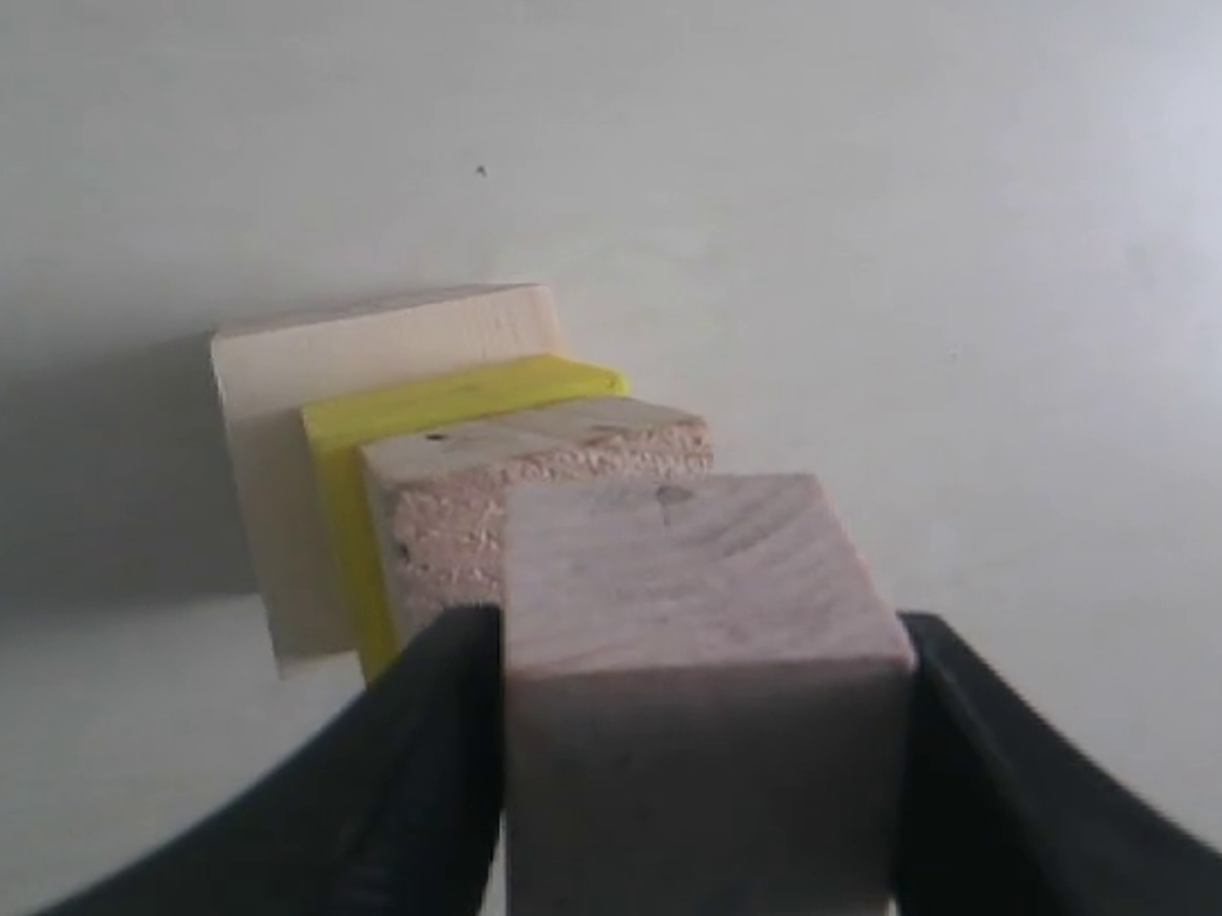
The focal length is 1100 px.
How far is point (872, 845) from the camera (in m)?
0.075
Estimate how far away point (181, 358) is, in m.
0.315
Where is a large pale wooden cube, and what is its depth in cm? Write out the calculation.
Pixel: (707, 656)
Edges: (506, 733), (902, 729)
Apparent span = sqrt((902 - 506)^2 + (733 - 729)^2) = 396 px
Actual span ≈ 3.6 cm
Depth = focal length * actual span / apparent span = 1100 * 3.6 / 396 = 10.0 cm
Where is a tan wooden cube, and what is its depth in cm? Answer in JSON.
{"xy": [437, 482], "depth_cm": 15.8}
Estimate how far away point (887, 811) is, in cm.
10.4
